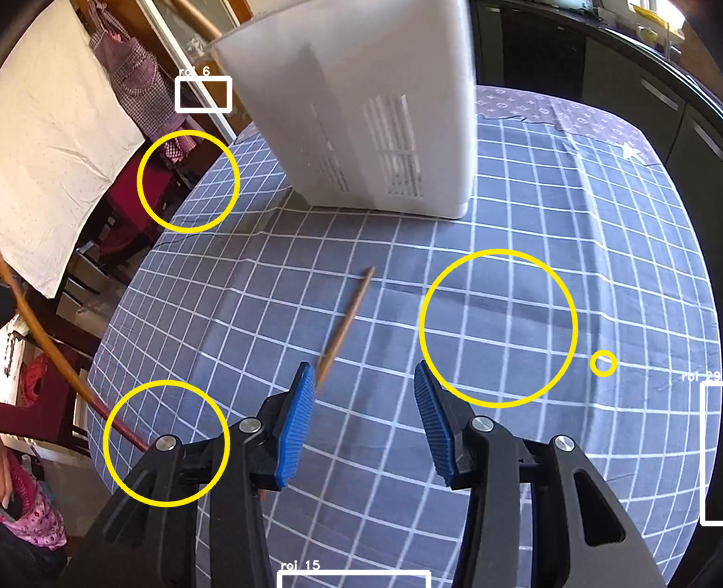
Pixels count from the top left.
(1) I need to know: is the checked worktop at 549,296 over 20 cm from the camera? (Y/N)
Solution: N
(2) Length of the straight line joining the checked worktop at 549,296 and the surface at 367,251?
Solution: 12.2 cm
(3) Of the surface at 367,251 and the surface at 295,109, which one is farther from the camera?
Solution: The surface at 367,251
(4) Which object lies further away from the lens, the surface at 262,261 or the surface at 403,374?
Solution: The surface at 262,261
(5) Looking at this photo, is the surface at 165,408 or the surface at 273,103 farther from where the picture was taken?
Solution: The surface at 165,408
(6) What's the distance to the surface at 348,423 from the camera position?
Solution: 14.5 cm
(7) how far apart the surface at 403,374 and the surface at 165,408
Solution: 18.9 cm
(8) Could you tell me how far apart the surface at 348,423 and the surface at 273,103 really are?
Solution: 18.9 cm
